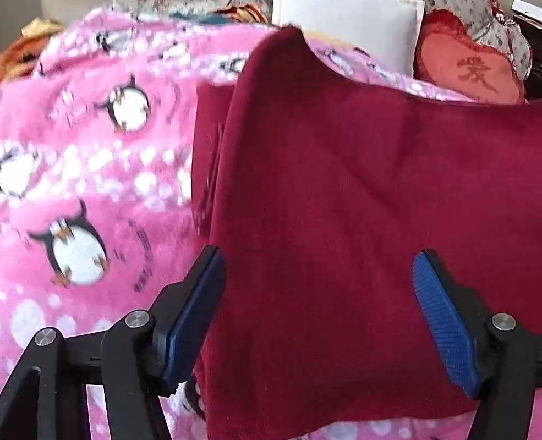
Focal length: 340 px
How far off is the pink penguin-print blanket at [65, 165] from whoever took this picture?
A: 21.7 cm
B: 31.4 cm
A
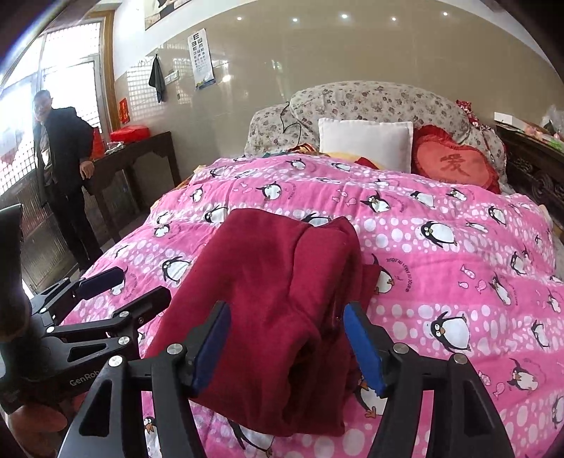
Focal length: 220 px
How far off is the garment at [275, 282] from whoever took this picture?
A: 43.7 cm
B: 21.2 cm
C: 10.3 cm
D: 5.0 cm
B
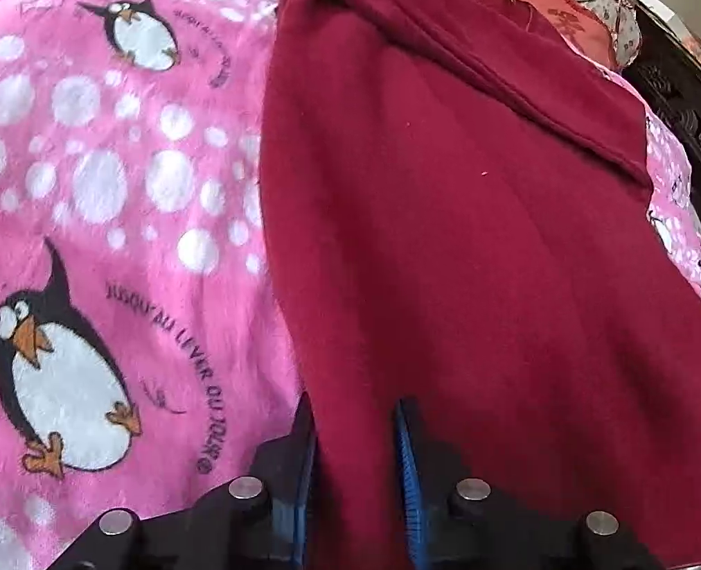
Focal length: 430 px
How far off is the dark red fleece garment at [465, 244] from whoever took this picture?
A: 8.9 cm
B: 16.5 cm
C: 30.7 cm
B
